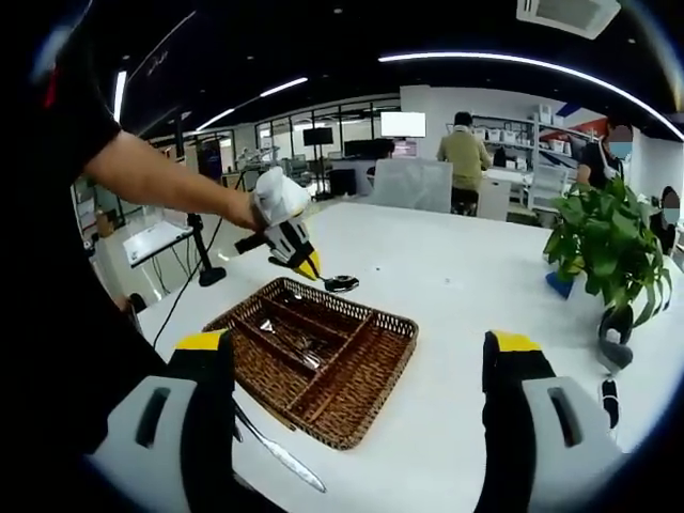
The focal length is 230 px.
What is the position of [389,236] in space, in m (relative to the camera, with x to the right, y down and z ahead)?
(0.137, -0.007, 0.855)

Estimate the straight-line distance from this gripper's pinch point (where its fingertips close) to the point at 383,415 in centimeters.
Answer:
24.4

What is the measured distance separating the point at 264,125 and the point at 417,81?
4205mm

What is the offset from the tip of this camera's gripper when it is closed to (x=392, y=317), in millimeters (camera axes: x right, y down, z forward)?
(61, 92, 269)

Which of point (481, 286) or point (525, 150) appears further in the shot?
point (525, 150)

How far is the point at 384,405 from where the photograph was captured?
272 millimetres

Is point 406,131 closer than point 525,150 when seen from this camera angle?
Yes

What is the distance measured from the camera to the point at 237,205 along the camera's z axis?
1.060 ft

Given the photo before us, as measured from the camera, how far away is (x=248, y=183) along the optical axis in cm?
466.8

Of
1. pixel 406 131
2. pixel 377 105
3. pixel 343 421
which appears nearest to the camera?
pixel 343 421

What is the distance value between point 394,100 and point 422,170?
471.7 cm

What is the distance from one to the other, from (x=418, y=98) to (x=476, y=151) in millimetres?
3399

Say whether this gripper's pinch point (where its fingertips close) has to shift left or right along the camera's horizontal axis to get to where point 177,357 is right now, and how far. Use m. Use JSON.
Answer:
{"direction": "left", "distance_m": 0.086}

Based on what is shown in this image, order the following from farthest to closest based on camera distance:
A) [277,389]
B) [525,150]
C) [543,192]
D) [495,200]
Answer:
[525,150] > [495,200] > [543,192] > [277,389]

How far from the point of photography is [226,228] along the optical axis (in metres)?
3.428

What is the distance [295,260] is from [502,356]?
33.8 centimetres

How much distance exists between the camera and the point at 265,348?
0.370 meters

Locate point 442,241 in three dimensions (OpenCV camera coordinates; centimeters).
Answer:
(32.9, 0.9, 78.9)

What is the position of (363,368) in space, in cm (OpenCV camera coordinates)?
(1.7, 22.0, 33.8)

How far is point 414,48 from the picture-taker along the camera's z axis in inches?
105.16

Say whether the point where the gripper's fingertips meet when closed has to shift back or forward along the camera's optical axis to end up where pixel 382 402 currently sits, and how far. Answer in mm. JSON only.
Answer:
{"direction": "forward", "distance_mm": 129}

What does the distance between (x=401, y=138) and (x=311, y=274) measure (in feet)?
9.478

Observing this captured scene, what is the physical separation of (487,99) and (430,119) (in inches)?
58.15

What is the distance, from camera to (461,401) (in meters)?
0.257

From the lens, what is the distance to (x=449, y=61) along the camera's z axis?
304.4 centimetres

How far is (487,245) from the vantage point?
73.1cm

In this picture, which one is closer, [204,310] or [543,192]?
[204,310]
